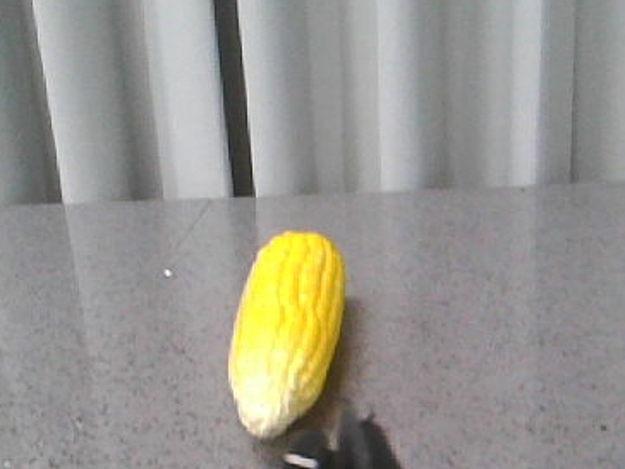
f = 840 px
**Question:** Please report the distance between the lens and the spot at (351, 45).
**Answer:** ~72.5 cm.

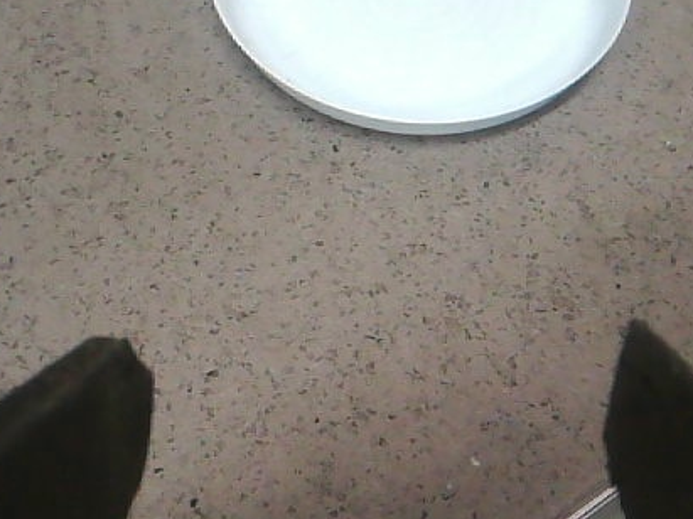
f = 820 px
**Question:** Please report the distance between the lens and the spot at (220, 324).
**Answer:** ~29.3 cm.

